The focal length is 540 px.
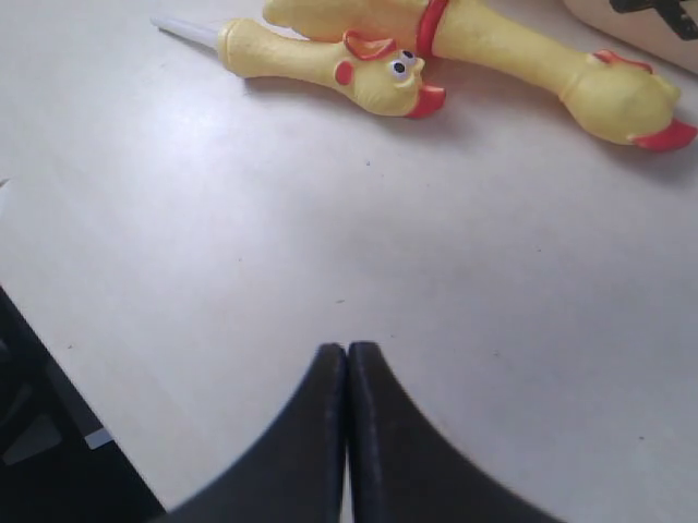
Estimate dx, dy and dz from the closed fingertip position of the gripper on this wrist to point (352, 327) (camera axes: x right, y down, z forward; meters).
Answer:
(0.004, 0.023, 0.214)

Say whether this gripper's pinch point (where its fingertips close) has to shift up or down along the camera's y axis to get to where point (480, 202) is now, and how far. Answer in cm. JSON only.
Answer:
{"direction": "up", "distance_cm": 5.5}

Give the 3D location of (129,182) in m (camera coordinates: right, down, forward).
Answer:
(-0.165, -0.043, 0.410)

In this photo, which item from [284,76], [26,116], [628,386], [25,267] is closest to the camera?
[628,386]

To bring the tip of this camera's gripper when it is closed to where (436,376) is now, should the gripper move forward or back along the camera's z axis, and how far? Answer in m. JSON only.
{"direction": "forward", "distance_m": 0.194}

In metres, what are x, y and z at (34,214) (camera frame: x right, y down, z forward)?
(-0.243, -0.020, 0.423)

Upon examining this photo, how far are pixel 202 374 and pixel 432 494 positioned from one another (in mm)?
310

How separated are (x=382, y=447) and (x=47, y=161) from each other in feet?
1.462

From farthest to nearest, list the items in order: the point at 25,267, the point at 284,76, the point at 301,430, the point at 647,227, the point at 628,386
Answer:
the point at 25,267, the point at 284,76, the point at 647,227, the point at 628,386, the point at 301,430

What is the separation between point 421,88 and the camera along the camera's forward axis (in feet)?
1.105

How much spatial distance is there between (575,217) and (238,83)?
26.1 cm

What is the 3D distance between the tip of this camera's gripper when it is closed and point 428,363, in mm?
207

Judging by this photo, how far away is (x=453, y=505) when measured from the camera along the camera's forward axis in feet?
0.199

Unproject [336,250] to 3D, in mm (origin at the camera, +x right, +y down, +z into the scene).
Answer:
(-7, 7, 353)

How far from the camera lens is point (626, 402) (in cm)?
28.7

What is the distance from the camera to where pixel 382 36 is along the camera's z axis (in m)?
0.340

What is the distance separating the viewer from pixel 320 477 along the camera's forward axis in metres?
0.068

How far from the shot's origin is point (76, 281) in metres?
0.395

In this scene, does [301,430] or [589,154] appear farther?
[589,154]

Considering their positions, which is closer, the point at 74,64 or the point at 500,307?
the point at 500,307

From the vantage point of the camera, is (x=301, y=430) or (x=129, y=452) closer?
(x=301, y=430)

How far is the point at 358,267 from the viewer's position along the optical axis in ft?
1.135

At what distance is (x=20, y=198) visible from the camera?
43.1 centimetres

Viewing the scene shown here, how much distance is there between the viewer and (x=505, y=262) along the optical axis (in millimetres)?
324

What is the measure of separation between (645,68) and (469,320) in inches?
7.02

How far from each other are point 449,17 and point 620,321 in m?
0.200

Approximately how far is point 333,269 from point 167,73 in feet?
0.725
